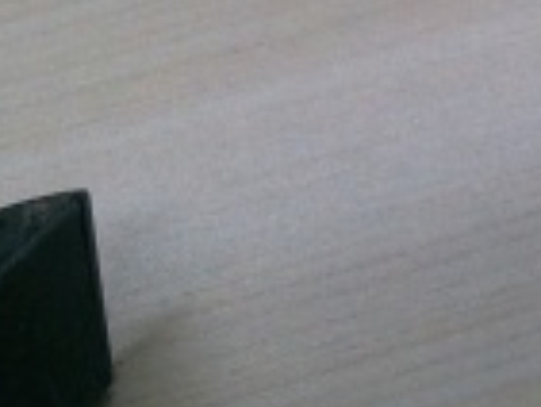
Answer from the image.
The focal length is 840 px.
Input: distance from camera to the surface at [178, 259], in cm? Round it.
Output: roughly 11 cm
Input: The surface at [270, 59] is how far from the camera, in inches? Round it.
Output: roughly 5 in
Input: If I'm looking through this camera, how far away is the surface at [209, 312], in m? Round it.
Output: roughly 0.11 m
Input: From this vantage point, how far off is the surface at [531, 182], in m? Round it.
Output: roughly 0.10 m
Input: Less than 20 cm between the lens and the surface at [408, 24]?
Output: yes
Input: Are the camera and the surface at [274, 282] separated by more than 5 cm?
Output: yes
